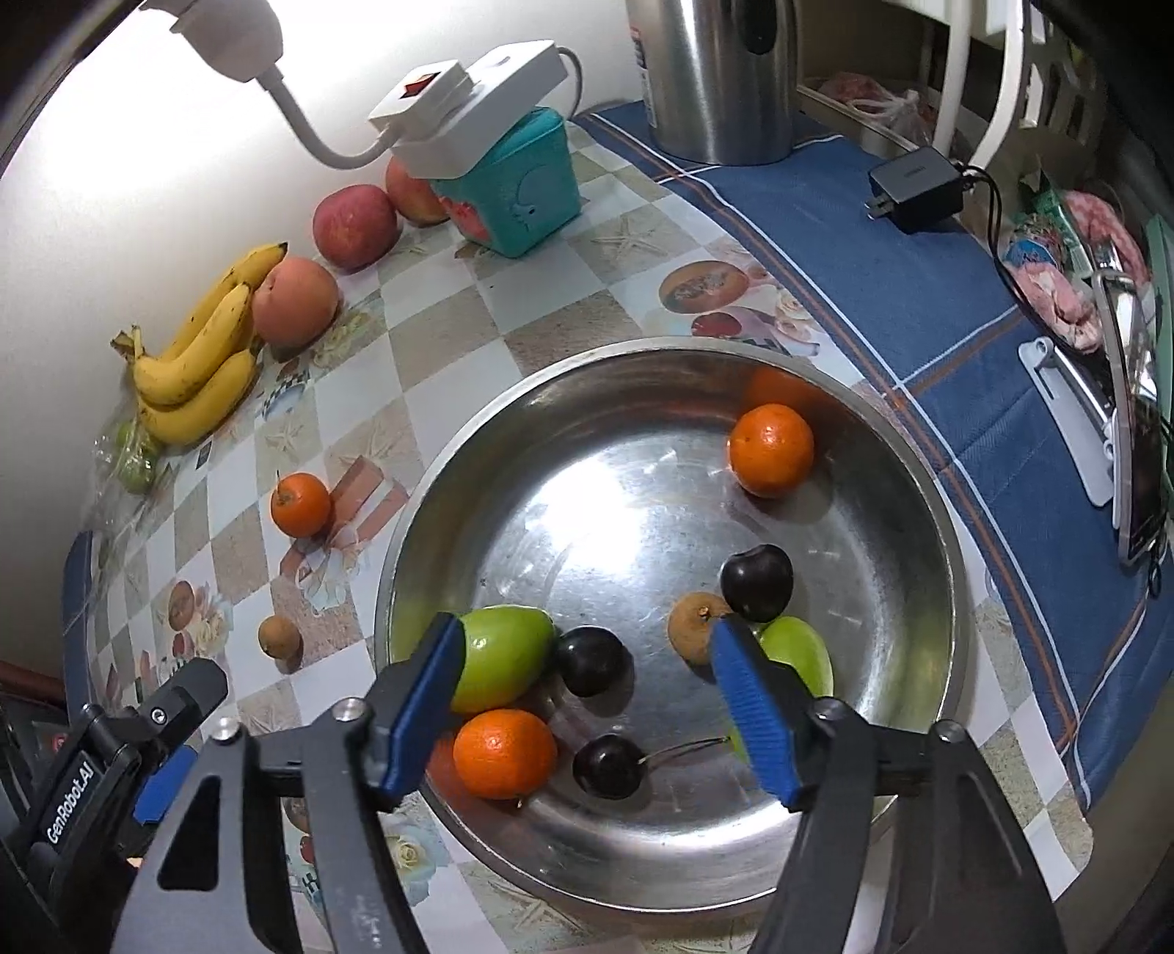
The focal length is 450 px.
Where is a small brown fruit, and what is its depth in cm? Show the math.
Location: (690, 621)
Edges: (681, 656), (708, 592)
Apparent span = sqrt((708 - 681)^2 + (656 - 592)^2) = 69 px
Physical span: about 2.5 cm
Distance = focal length * physical span / apparent span = 450 * 2.5 / 69 = 16.3 cm
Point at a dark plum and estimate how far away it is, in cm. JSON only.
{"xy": [757, 584], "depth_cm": 15.0}
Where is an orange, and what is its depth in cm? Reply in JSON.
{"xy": [504, 754], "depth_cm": 13.7}
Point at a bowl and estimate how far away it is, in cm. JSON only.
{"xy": [946, 588], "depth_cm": 12.4}
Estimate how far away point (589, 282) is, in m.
0.238
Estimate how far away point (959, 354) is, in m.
0.177
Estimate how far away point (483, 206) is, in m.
0.216
